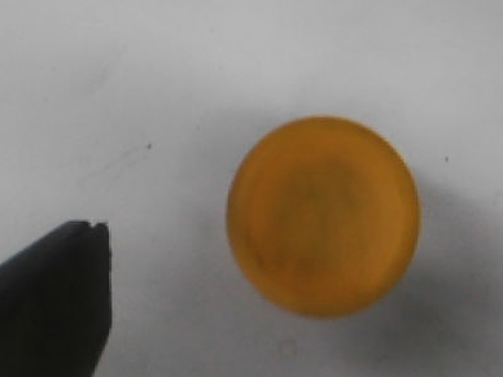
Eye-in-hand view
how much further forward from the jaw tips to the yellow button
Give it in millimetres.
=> 13 millimetres
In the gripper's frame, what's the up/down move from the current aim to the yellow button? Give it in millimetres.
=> 11 millimetres up
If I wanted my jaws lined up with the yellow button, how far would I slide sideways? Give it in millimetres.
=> 2 millimetres to the right
